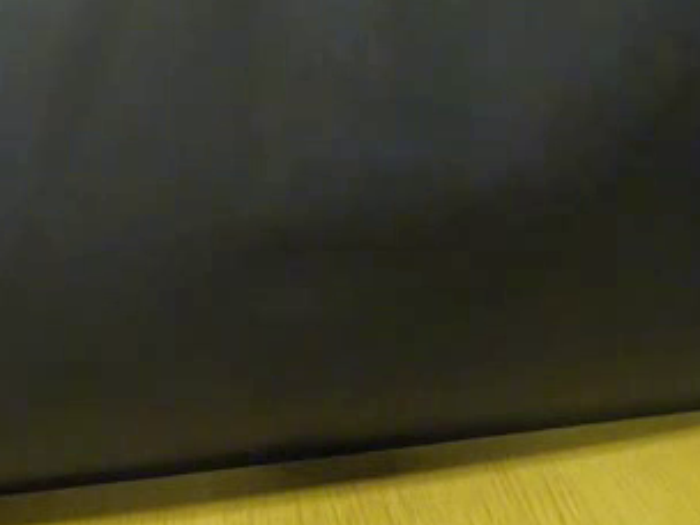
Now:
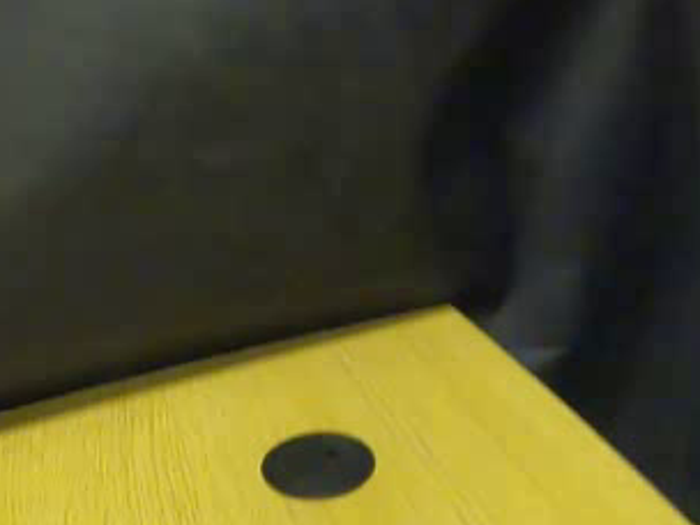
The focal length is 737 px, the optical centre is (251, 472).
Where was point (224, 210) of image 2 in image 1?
[692, 247]
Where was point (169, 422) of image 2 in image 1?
[581, 511]
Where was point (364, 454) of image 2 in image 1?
out of view
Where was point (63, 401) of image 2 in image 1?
[419, 456]
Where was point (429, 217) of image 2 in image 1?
out of view
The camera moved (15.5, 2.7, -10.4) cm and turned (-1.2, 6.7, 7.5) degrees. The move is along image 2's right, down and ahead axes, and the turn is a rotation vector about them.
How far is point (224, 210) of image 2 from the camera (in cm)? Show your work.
Same point in image 1: (692, 247)
Lens distortion: too large to triangulate
Depth ≈ 38.2 cm
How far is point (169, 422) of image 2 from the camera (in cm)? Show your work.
Same point in image 1: (581, 511)
Lens distortion: too large to triangulate
Depth ≈ 41.4 cm
